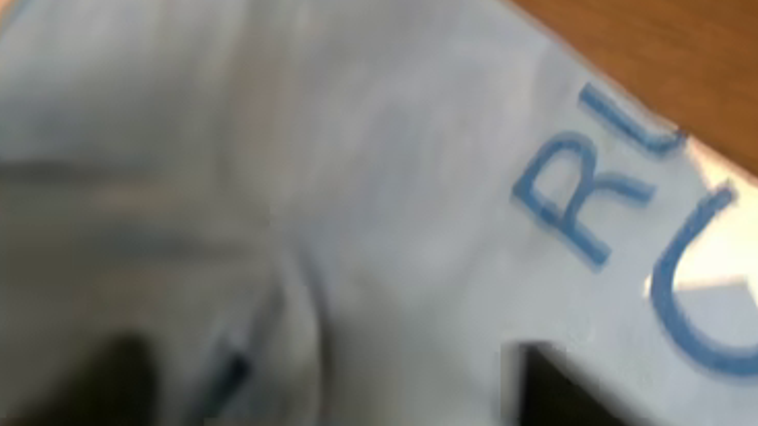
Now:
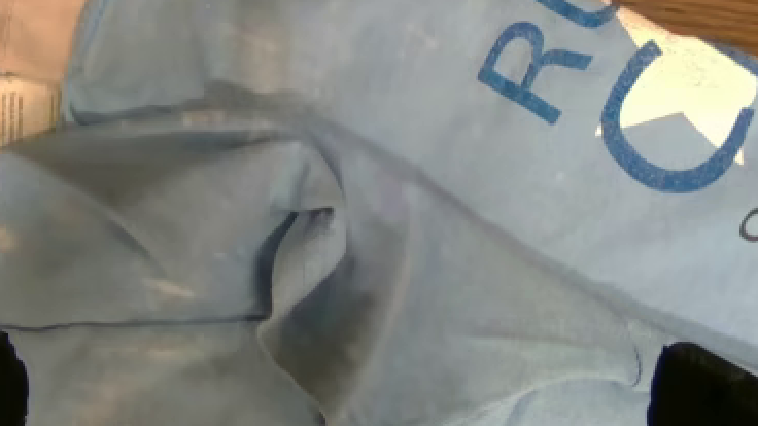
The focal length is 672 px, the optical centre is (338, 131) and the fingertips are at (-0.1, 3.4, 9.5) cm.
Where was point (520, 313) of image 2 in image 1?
out of view
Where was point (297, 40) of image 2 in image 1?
[298, 98]
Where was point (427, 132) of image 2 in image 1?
[442, 257]
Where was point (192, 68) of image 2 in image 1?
[148, 106]
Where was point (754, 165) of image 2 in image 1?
out of view
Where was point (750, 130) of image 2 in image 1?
out of view
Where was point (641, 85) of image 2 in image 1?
[708, 234]
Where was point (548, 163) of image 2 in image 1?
[585, 317]
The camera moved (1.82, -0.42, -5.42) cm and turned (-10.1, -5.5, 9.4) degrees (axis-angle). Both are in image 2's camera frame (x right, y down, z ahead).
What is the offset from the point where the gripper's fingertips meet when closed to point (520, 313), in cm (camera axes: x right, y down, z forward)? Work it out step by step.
In image 1: out of view, so can't triangulate
Depth by eye ≈ 22.1 cm
Right of the camera = (x - centre x) × depth / focal length = (520 - 338) × 22.1 / 672 = 6.0 cm
Down from the camera = (y - centre y) × depth / focal length = (313 - 131) × 22.1 / 672 = 6.0 cm
Offset = (right, down, depth) - fingertips = (6.0, 6.0, 22.1) - (-0.1, 3.4, 9.5) = (6.1, 2.6, 12.6) cm
Would closing now pinch that exact spot? no
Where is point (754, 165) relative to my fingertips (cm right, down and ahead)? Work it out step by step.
In image 1: out of view, so can't triangulate
Depth by eye ≈ 23.4 cm
Right of the camera ≈ 14.7 cm
Down from the camera ≈ 1.2 cm
Offset = (right, down, depth) - fingertips = (14.7, 1.2, 23.4) - (-0.1, 3.4, 9.5) = (14.8, -2.2, 13.9) cm
Would closing now pinch that exact spot? no
